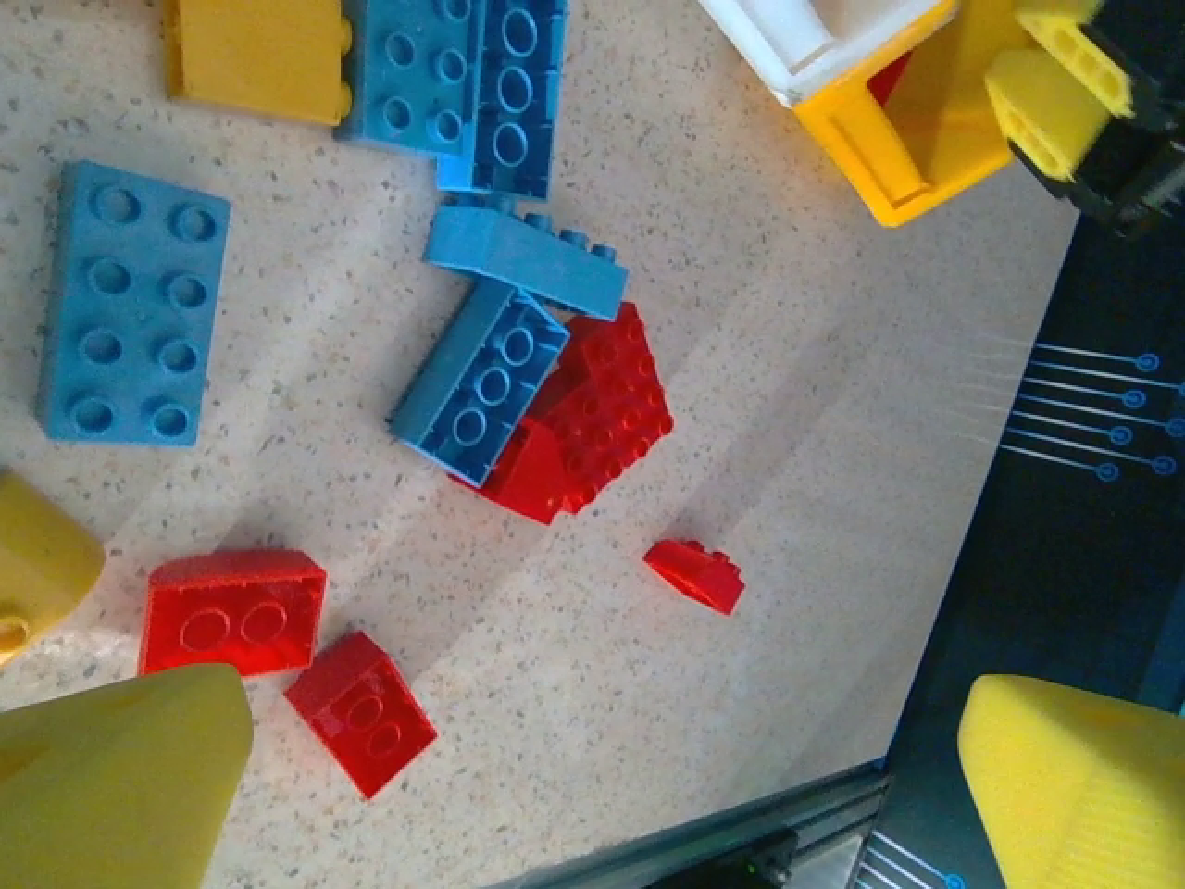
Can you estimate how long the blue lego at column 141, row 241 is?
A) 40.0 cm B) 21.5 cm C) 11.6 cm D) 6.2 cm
D
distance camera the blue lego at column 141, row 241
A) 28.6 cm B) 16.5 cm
B
